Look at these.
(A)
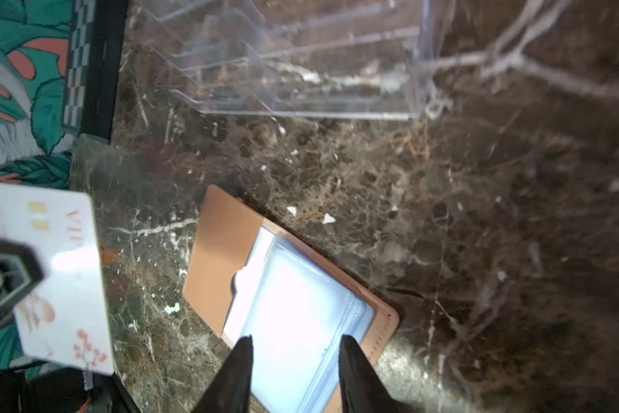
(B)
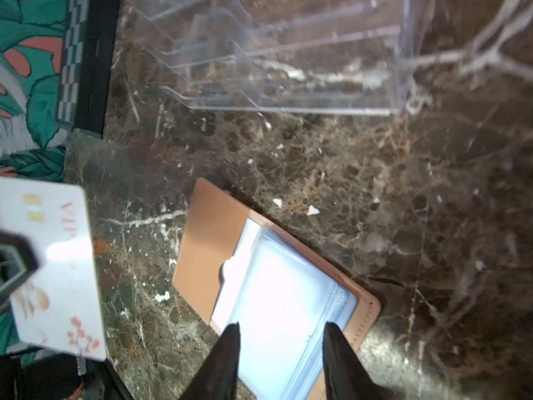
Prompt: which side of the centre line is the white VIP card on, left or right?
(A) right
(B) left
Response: B

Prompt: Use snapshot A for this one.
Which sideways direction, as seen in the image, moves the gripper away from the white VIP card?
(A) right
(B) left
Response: A

